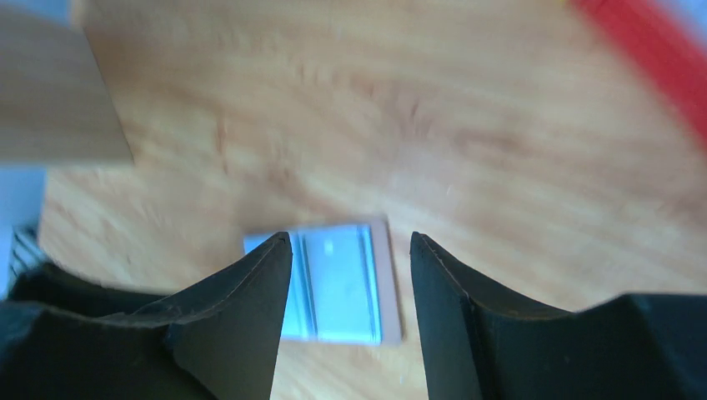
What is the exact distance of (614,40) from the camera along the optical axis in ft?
0.705

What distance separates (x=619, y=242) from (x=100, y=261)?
1.888 ft

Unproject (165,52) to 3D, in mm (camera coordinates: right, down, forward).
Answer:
(-207, -163, 399)

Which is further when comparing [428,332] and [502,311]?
[428,332]

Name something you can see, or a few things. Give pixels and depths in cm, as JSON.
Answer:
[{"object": "holder", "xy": [350, 237], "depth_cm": 29.6}]

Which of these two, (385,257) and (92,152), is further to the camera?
(92,152)

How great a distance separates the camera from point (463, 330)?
76 mm

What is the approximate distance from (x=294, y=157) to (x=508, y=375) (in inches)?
11.35

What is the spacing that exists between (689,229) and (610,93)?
91 millimetres

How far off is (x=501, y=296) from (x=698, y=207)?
8.13 inches

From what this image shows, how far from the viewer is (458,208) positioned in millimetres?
265

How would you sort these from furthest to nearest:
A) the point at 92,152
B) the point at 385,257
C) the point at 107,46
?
the point at 107,46 → the point at 92,152 → the point at 385,257

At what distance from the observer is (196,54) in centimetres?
37.8

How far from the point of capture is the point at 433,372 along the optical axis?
10.5cm

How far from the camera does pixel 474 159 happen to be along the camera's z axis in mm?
257

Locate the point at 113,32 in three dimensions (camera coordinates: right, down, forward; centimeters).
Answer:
(-29.3, -20.5, 43.9)

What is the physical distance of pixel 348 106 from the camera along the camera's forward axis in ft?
0.984

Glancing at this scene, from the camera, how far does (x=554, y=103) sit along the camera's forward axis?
0.761 feet
